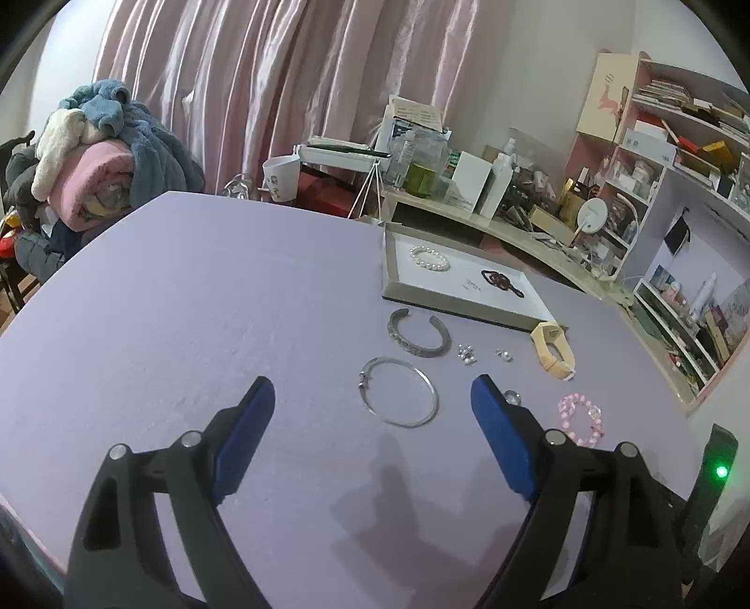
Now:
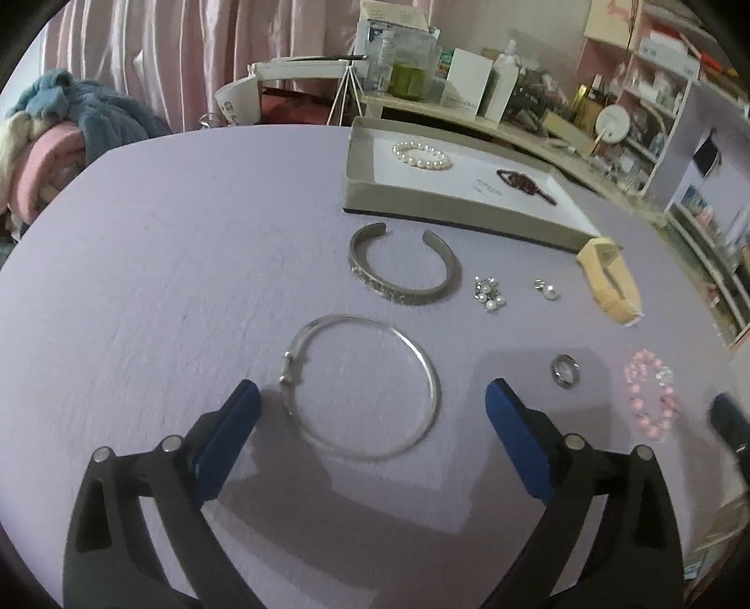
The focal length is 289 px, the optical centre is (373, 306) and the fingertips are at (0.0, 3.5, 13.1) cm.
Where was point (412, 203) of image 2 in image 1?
[424, 297]
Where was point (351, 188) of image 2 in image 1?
[390, 285]
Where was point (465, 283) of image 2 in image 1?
[452, 348]
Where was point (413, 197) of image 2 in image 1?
[425, 294]
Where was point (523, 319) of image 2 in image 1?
[486, 370]
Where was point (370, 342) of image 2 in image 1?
[401, 372]
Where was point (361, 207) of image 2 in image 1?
[393, 297]
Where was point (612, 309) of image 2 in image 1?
[551, 369]
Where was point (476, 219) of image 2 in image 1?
[463, 310]
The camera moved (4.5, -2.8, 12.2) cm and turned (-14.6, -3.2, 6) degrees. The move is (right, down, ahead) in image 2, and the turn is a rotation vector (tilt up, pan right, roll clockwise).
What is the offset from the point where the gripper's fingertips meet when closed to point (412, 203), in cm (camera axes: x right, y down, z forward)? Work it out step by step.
Match in image 1: (424, 297)
Lens distortion: small
With the camera's turn undone = (424, 297) rotated by (14.6, 3.2, -6) degrees = (438, 214)
Parallax in x = 438 - 412 = 26 px
Pixels from centre = 438 - 373 = 65 px
Depth = (focal length · move right - pixels from centre · move ahead) / parallax = (289 · 4.5 - 65 · 12.2) / 26 = (1300.5 - 793) / 26 = 507.5 / 26 = 19.5 cm
Right of the camera ≈ 2.7 cm
Down from the camera ≈ -7.3 cm
From the fingertips = (right, down, depth) - fingertips = (2.7, -7.3, 19.5) - (0.0, 3.5, 13.1) = (2.7, -10.8, 6.4) cm
If I closed now, would that point be between the fingertips? no
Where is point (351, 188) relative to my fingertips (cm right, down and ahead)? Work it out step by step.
Match in image 1: (390, 285)
Lens distortion: small
With the camera's turn undone = (390, 285) rotated by (14.6, 3.2, -6) degrees = (401, 205)
Parallax in x = 401 - 351 = 50 px
Pixels from centre = 401 - 373 = 28 px
Depth = (focal length · move right - pixels from centre · move ahead) / parallax = (289 · 4.5 - 28 · 12.2) / 50 = (1300.5 - 341.6) / 50 = 958.9 / 50 = 19.2 cm
Right of the camera ≈ -1.6 cm
Down from the camera ≈ -8.4 cm
From the fingertips = (right, down, depth) - fingertips = (-1.6, -8.4, 19.2) - (0.0, 3.5, 13.1) = (-1.6, -11.9, 6.1) cm
If I closed now, would that point be between the fingertips? no
